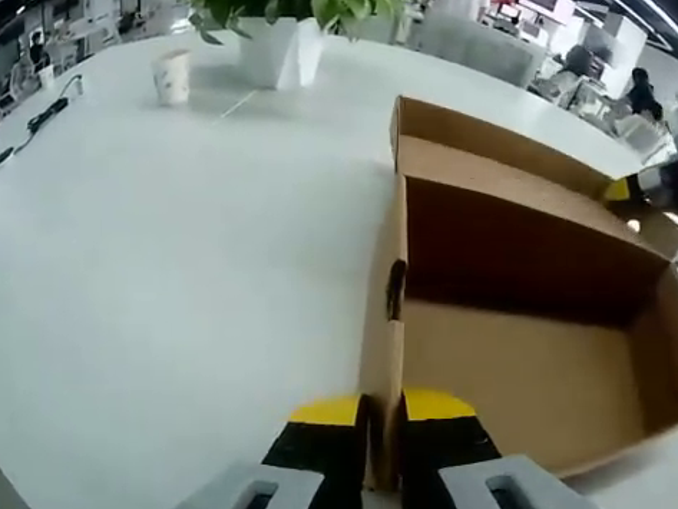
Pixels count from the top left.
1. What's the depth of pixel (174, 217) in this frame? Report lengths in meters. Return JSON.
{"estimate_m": 0.245}
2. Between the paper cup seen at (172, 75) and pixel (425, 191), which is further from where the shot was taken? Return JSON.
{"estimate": "paper cup seen at (172, 75)"}
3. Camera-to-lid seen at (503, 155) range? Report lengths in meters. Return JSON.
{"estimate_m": 0.265}
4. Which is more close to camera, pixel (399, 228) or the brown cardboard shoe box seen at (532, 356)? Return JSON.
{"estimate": "pixel (399, 228)"}
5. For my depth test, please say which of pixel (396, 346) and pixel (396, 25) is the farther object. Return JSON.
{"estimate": "pixel (396, 25)"}
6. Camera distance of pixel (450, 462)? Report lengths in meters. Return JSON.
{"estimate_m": 0.059}
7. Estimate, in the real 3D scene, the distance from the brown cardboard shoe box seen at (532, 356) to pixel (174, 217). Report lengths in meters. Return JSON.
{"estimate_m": 0.317}
